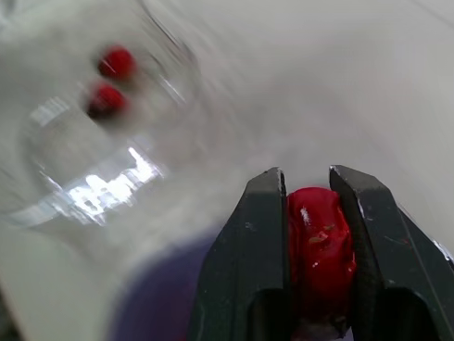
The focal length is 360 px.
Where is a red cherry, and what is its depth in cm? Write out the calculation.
Location: (118, 64)
Endpoints: (103, 55), (133, 73)
Span in the image = sqrt((133 - 103)^2 + (73 - 55)^2) = 35 px
Actual span ≈ 2.7 cm
Depth = focal length * actual span / span in the image = 360 * 2.7 / 35 = 27.8 cm
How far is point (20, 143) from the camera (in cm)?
29.3
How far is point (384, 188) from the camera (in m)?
0.074
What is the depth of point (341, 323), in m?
0.069
